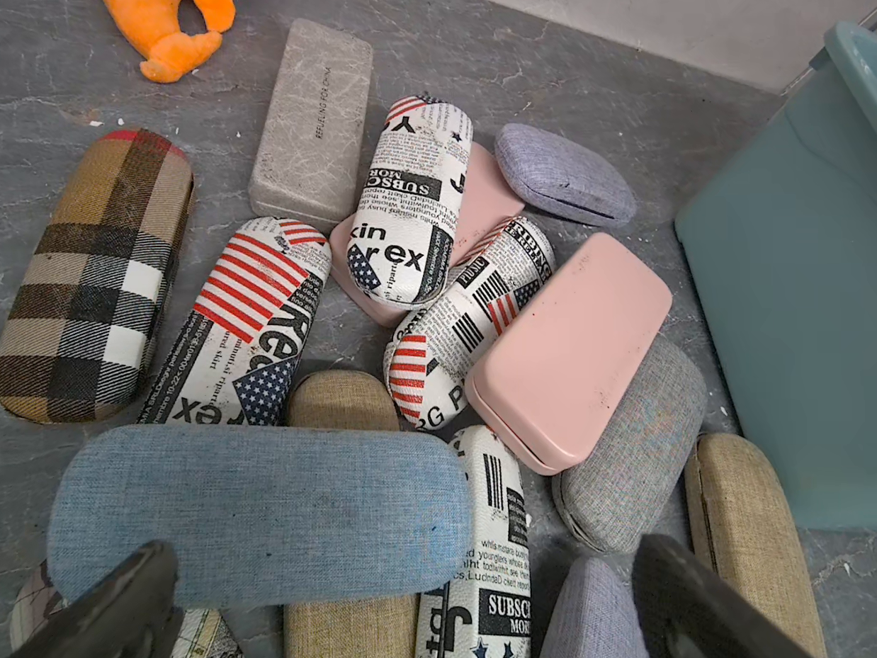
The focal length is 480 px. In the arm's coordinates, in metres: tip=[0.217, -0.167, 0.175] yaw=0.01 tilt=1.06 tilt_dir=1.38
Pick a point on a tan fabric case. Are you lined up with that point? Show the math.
Tan fabric case: at (348, 642)
Going straight down, the gripper lands at: (319, 596)
Gap right in the picture ≈ 0.020 m
Gap up in the picture ≈ -0.015 m
Picture right, in the arm's axes = (cos(yaw), sin(yaw)) = (cos(0.01), sin(0.01)) = (1.000, 0.010)
Picture up, in the arm's axes = (-sin(yaw), cos(yaw)) = (-0.010, 1.000)
Move = gap right × picture right + gap up × picture up = 0.020 × (1.000, 0.010) + (-0.015) × (-0.010, 1.000) = (0.020, -0.015) m
New position = tip + move = (0.217, -0.167) + (0.020, -0.015) = (0.237, -0.182) m
Length of the move = √(0.020² + (-0.015)²) = 0.025 m
Lined up (within 0.02 m)? 0.025 ≥ 0.02, so no
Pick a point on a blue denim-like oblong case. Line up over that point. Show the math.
Blue denim-like oblong case: at (259, 510)
Going straight down, the gripper lands at: (319, 596)
Gap right in the picture ≈ -0.026 m
Gap up in the picture ≈ 0.025 m
Picture right, in the arm's axes = (cos(yaw), sin(yaw)) = (cos(0.01), sin(0.01)) = (1.000, 0.010)
Picture up, in the arm's axes = (-sin(yaw), cos(yaw)) = (-0.010, 1.000)
Move = gap right × picture right + gap up × picture up = -0.026 × (1.000, 0.010) + 0.025 × (-0.010, 1.000) = (-0.026, 0.025) m
New position = tip + move = (0.217, -0.167) + (-0.026, 0.025) = (0.191, -0.142) m
Length of the move = √((-0.026)² + 0.025²) = 0.036 m
Already lined up (within 0.02 m)? 0.036 ≥ 0.02, so no
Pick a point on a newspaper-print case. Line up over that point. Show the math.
Newspaper-print case: at (474, 599)
Going straight down, the gripper lands at: (319, 596)
Gap right in the picture ≈ 0.069 m
Gap up in the picture ≈ -0.001 m
Picture right, in the arm's axes = (cos(yaw), sin(yaw)) = (cos(0.01), sin(0.01)) = (1.000, 0.010)
Picture up, in the arm's axes = (-sin(yaw), cos(yaw)) = (-0.010, 1.000)
Move = gap right × picture right + gap up × picture up = 0.069 × (1.000, 0.010) + (-0.001) × (-0.010, 1.000) = (0.069, 0.000) m
New position = tip + move = (0.217, -0.167) + (0.069, 0.000) = (0.286, -0.167) m
Length of the move = √(0.069² + 0.000²) = 0.069 m
Already lined up (within 0.02 m)? 0.069 ≥ 0.02, so no
